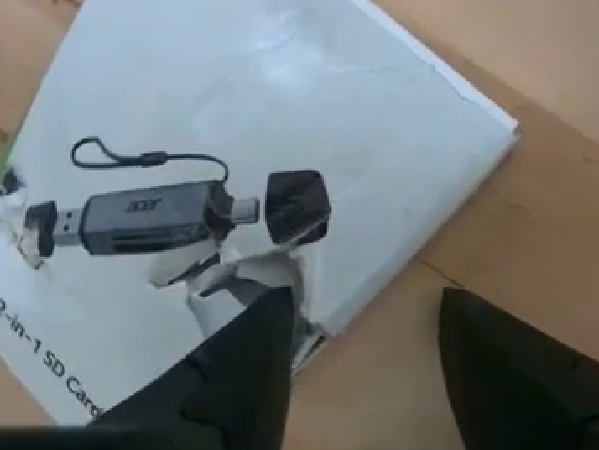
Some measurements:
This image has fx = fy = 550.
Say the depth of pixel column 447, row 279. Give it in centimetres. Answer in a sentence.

Pixel column 447, row 279 has a depth from the camera of 10.6cm.

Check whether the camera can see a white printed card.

Yes

